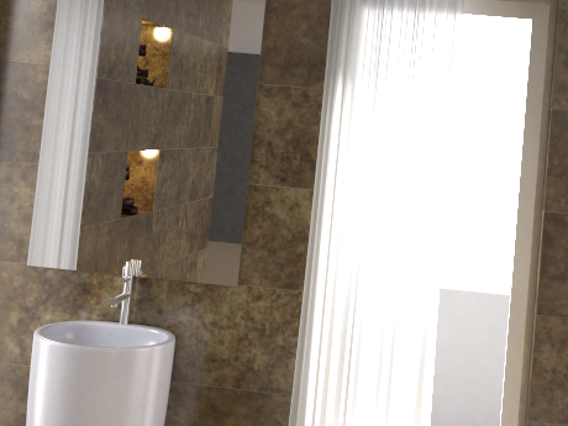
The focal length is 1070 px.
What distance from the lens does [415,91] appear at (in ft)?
12.2

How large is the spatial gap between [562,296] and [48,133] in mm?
1920

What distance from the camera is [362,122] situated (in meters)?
3.74

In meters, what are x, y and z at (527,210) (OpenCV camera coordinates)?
(0.87, -0.01, 3.81)

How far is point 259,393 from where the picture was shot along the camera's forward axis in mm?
3914

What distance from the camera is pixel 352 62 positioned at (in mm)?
3736

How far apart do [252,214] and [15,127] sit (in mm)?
929

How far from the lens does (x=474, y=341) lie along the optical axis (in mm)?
6337

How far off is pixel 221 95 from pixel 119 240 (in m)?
0.63

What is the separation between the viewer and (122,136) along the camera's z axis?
12.9ft

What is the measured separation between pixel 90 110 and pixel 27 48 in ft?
1.09

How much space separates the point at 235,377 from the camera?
393cm

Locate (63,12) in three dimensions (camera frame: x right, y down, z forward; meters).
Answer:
(-0.81, -0.73, 3.94)

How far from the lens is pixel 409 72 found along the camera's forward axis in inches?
146

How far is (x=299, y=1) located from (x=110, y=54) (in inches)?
28.1

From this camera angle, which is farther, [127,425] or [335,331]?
[335,331]

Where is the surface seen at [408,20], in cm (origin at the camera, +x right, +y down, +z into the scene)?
(43, -67, 370)

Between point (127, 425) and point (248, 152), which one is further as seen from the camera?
point (248, 152)

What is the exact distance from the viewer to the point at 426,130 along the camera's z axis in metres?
3.72

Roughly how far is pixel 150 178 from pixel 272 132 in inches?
18.4
